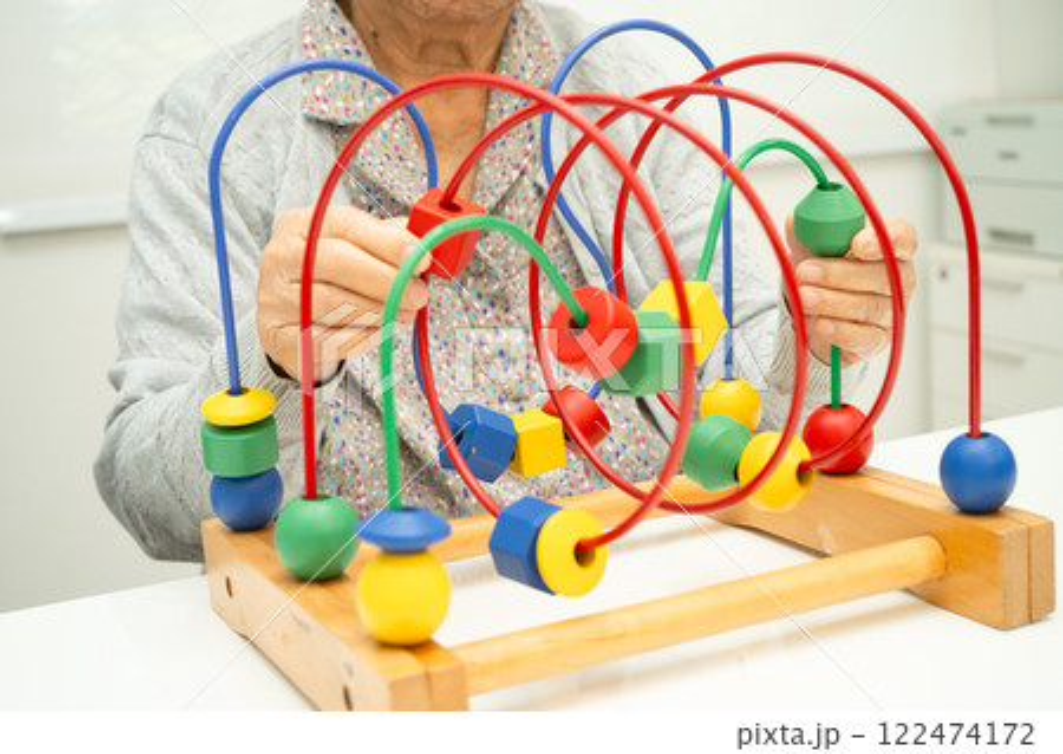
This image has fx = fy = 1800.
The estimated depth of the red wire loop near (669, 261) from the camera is 0.87 meters.
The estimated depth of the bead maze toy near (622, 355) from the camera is 0.96 meters.
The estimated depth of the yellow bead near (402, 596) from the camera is 0.89 meters.
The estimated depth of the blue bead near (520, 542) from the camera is 0.95 meters.
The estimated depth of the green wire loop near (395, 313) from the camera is 0.87 meters.
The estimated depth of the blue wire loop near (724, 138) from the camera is 1.18 meters.
